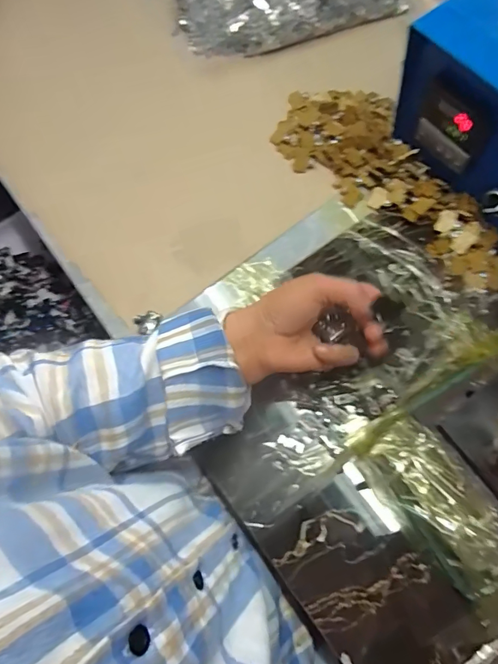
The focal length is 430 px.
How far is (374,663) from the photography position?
0.319 m

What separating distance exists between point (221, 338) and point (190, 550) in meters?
0.142

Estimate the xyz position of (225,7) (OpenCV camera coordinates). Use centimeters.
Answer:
(-2.4, -41.0, 55.9)

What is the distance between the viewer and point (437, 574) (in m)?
0.333

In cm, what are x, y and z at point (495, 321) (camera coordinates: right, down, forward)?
(24.9, -1.0, 40.3)

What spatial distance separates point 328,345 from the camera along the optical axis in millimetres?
338

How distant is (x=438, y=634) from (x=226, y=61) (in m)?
0.644

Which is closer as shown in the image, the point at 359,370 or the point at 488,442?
the point at 488,442

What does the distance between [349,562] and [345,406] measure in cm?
12.7

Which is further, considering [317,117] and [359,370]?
[317,117]

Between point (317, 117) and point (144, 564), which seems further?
point (317, 117)

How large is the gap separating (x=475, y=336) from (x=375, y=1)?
455 millimetres

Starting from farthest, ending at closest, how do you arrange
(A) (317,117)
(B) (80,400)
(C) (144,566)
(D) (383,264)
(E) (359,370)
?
(A) (317,117), (D) (383,264), (E) (359,370), (B) (80,400), (C) (144,566)

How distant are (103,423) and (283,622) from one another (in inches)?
9.45

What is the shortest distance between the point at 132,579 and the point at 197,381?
131mm

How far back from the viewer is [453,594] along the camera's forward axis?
32.5 centimetres

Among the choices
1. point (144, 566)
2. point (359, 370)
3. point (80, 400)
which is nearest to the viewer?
point (144, 566)

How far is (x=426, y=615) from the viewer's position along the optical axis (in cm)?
32.4

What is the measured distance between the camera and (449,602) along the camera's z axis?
32.4 centimetres

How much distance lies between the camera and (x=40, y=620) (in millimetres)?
180

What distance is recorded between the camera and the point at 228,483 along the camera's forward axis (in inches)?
14.98

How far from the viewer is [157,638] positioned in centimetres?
20.6

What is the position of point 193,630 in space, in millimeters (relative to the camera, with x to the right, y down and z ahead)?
(-26, 152, 227)
